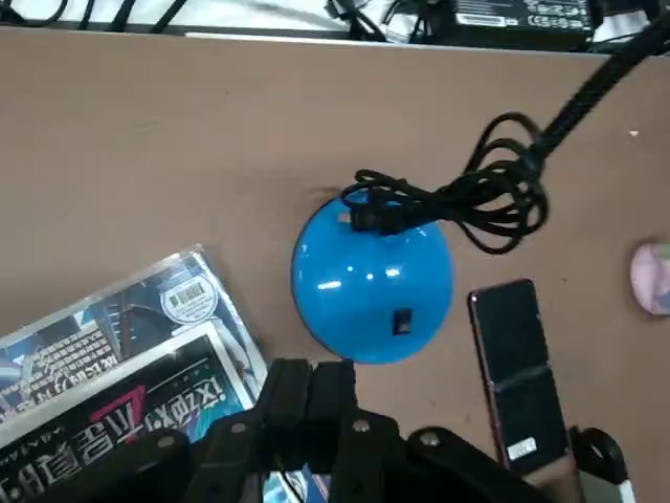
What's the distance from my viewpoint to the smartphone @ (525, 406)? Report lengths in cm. 36.5 centimetres
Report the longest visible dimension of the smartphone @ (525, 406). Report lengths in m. 0.170 metres
